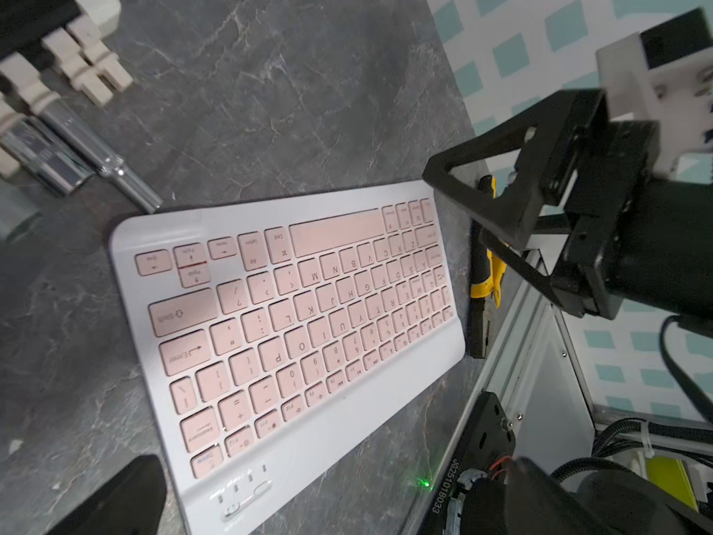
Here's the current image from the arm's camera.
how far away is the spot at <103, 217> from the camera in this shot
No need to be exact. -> Depth: 14 centimeters.
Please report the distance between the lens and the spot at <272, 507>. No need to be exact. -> About 18 centimeters.
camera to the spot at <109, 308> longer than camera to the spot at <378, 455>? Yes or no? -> No
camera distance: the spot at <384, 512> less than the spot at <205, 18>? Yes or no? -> No
